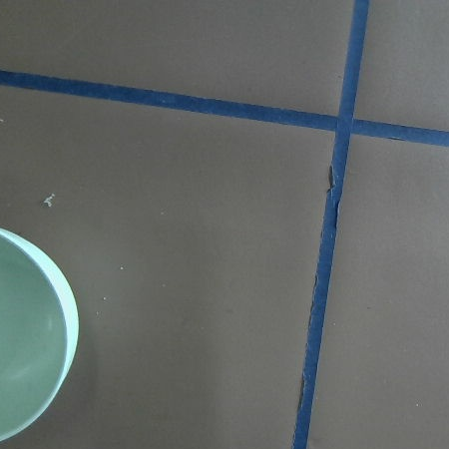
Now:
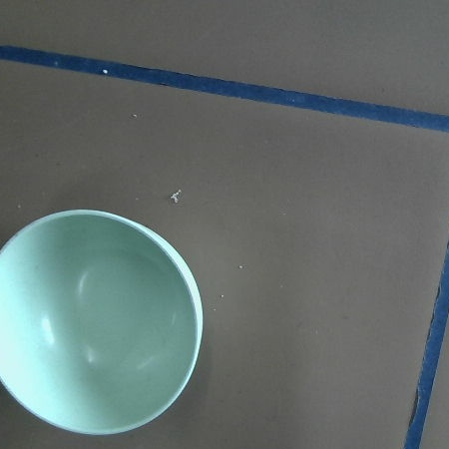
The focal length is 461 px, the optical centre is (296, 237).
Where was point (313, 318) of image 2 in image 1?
[198, 314]
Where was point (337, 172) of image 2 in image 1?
[212, 169]
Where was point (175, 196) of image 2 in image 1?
[48, 200]
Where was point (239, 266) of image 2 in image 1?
[121, 268]
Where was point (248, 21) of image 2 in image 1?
[114, 24]
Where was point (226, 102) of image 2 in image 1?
[96, 104]
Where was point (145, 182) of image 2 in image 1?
[16, 187]
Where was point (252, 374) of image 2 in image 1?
[141, 375]
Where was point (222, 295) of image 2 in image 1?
[104, 298]
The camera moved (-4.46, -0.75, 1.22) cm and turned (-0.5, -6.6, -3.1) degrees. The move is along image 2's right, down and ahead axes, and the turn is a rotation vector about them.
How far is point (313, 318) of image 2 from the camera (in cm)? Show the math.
Same point in image 1: (198, 314)
Lens distortion: small
Without the rotation = (198, 314) rotated by (0.5, 6.6, 3.1) degrees = (249, 305)
Shift in x = 249 - 313 = -64 px
Pixels from centre = 249 - 296 = -47 px
Depth = (focal length * move right - pixels from centre * move ahead) / shift = (461 * (-4.46) - (-47) * 1.22) / (-64) = (-2056.06 - (-57.34)) / (-64) = -1998.72 / (-64) = 31.2 cm
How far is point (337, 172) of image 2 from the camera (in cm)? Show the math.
Same point in image 1: (212, 169)
Lens distortion: small
Without the rotation = (212, 169) rotated by (0.5, 6.6, 3.1) degrees = (270, 163)
Shift in x = 270 - 337 = -67 px
Pixels from centre = 270 - 296 = -26 px
Depth = (focal length * move right - pixels from centre * move ahead) / shift = (461 * (-4.46) - (-26) * 1.22) / (-67) = (-2056.06 - (-31.72)) / (-67) = -2024.34 / (-67) = 30.2 cm
